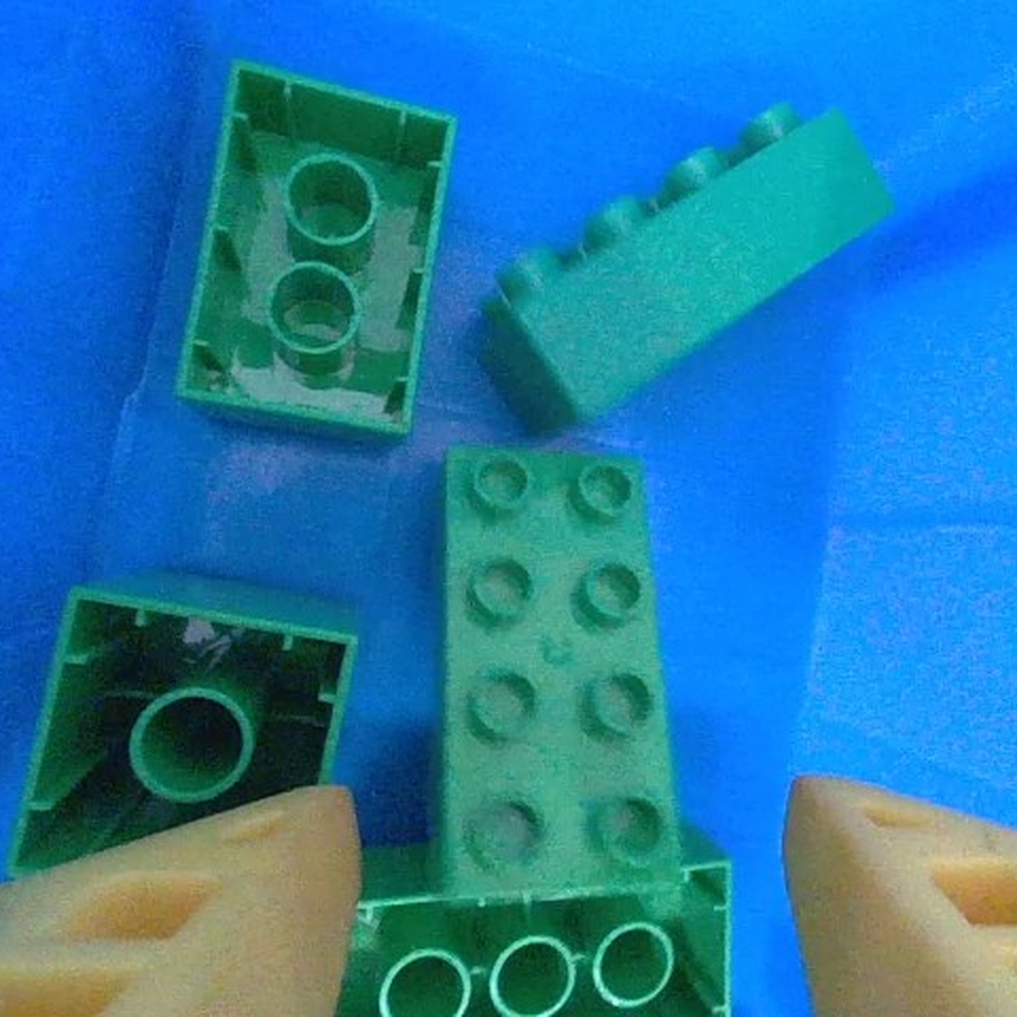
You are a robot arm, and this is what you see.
Is the tall green brick located at <558, 774>'s width under 2 cm?
A) Yes
B) No
B
How far does the camera sit from the tall green brick located at <558, 774>?
A) 11 cm
B) 20 cm
A
How long is it, the tall green brick located at <558, 774>?
A) 10 cm
B) 6 cm
B
